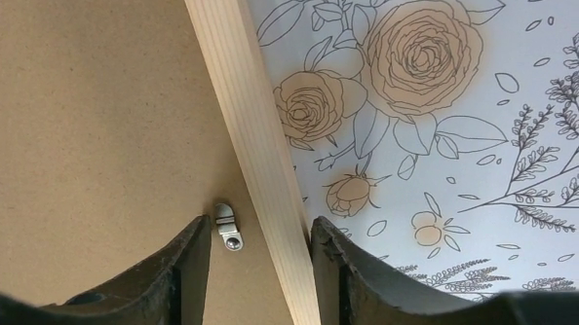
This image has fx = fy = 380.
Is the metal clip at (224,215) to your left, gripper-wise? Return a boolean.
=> true
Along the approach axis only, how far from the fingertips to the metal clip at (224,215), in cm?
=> 0.7 cm
